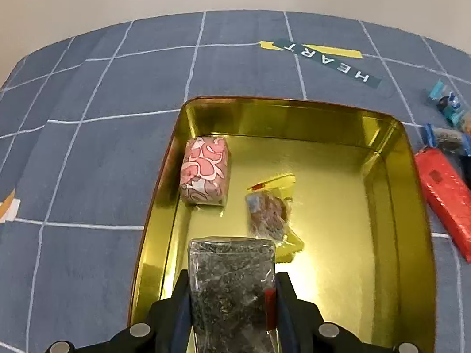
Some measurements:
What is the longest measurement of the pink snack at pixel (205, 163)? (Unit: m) ~0.052 m
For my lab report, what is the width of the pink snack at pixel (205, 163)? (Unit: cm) ~3.5 cm
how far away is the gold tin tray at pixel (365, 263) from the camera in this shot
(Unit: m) ~0.184 m
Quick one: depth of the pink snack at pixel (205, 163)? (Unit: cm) ~19.5 cm
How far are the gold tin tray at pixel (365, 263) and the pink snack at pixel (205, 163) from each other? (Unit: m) ~0.140 m
